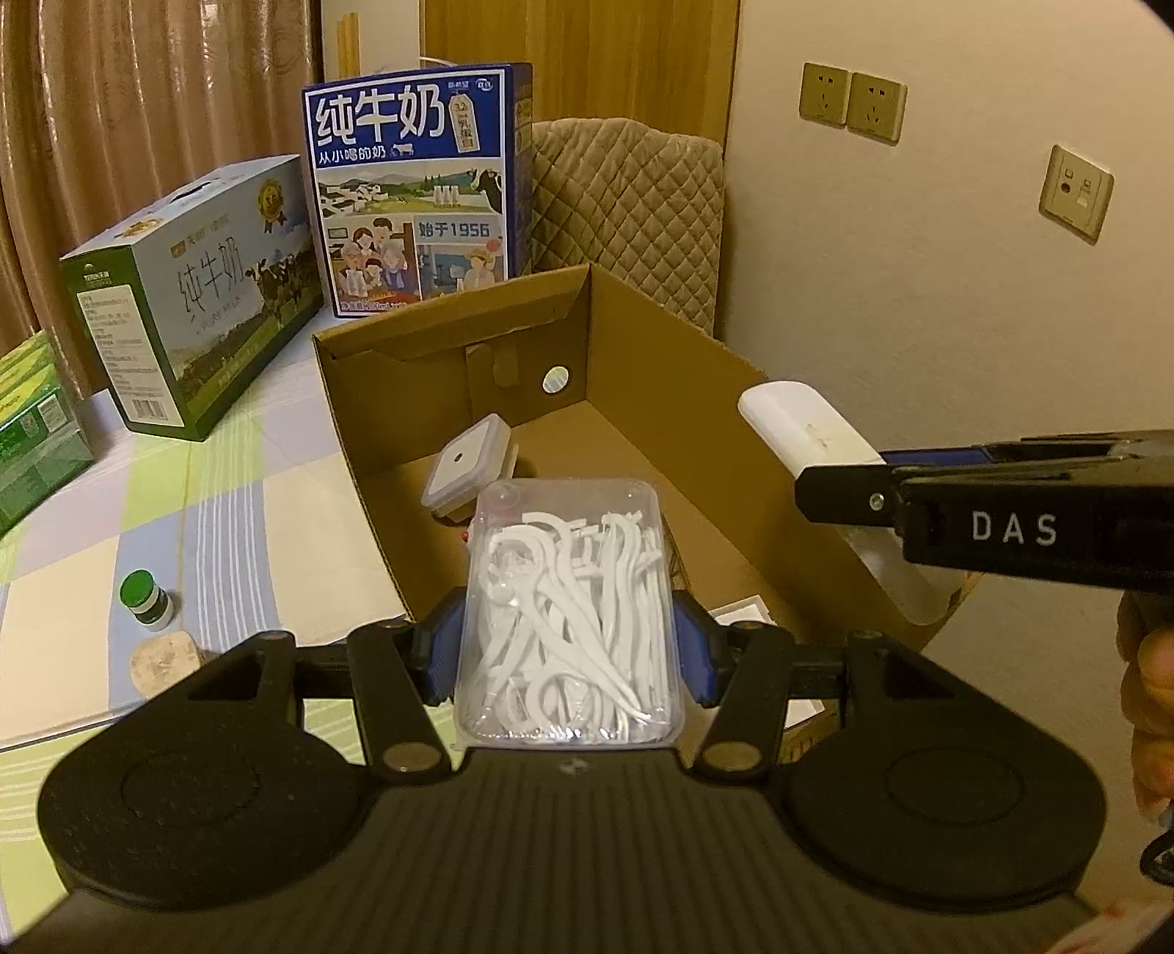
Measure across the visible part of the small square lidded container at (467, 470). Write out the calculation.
Real size ≈ 7.8 cm
Edge pixels: (429, 511), (510, 427)
Size in the image = √((510 − 429)² + (511 − 427)²) = 117 px
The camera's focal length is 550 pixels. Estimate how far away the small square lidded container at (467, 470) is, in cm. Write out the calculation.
Depth = focal length × real size / size in the image = 550 × 7.8 / 117 = 36.7 cm
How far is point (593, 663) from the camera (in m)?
0.123
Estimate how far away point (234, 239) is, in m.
0.424
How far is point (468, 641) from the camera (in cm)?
12.7
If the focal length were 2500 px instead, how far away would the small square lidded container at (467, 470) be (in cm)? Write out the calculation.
Depth = focal length × real size / size in the image = 2500 × 7.8 / 117 = 166.7 cm
